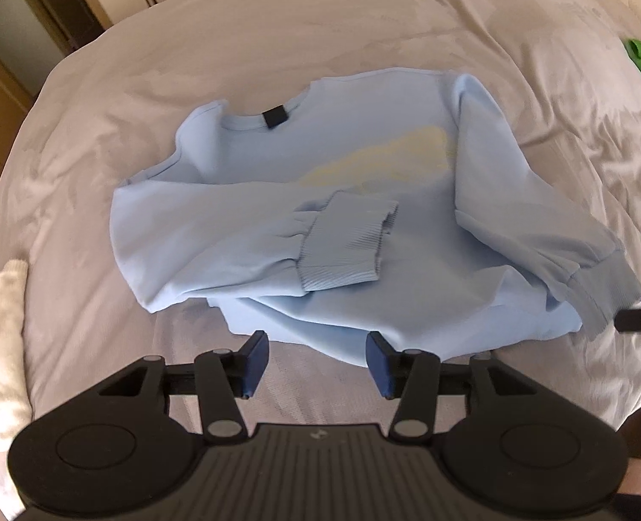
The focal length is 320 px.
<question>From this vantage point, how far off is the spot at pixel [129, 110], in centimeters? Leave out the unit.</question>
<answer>46.9</answer>
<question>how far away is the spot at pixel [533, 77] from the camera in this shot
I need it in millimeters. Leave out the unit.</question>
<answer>402</answer>
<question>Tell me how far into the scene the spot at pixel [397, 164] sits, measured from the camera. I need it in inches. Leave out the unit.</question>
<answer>14.3</answer>
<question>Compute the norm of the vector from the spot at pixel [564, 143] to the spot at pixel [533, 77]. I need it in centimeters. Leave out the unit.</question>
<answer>15.3</answer>
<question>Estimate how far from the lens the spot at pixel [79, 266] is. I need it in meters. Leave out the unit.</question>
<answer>0.382</answer>
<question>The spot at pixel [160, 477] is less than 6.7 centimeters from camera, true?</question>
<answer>Yep.</answer>
